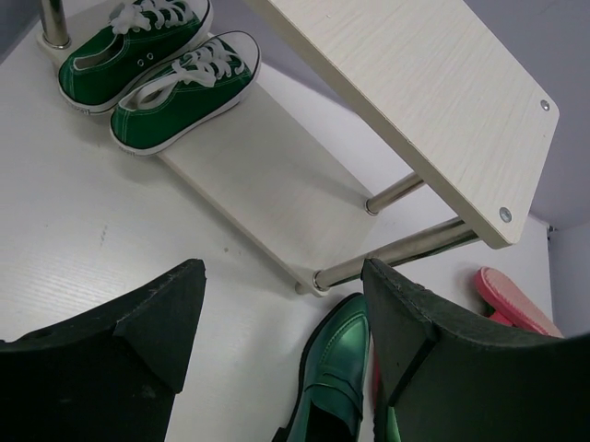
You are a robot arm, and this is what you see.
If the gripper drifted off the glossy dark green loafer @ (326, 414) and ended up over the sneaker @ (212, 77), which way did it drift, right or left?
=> left
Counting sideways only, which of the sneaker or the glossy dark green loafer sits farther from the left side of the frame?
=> the glossy dark green loafer
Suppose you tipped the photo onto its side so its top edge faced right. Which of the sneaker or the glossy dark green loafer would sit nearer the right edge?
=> the sneaker
